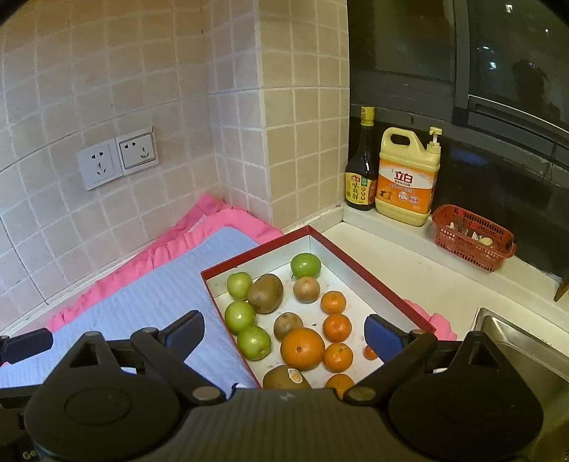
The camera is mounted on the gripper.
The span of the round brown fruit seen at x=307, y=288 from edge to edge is forty-three millimetres.
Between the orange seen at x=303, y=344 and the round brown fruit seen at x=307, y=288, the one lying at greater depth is the round brown fruit.
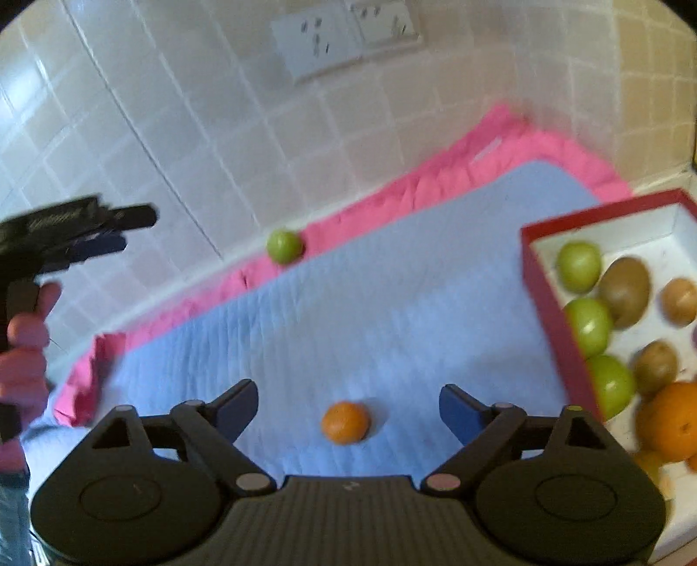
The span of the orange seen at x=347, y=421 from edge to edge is thirty-eight millimetres.
